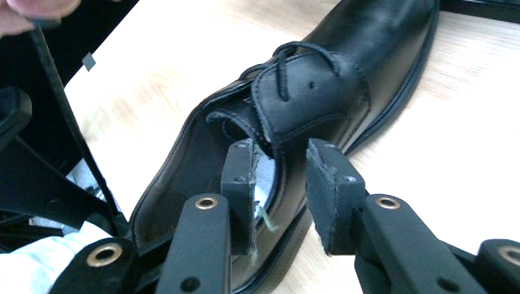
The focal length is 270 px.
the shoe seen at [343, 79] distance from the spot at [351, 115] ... 2.1 centimetres
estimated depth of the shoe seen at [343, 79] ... 14.8 centimetres
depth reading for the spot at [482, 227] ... 15.4 centimetres
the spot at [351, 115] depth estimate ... 15.1 centimetres
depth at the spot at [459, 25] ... 20.6 centimetres
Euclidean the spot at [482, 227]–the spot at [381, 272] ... 13.8 centimetres
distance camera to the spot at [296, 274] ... 18.7 centimetres
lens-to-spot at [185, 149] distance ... 16.6 centimetres
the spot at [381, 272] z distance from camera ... 6.2 centimetres
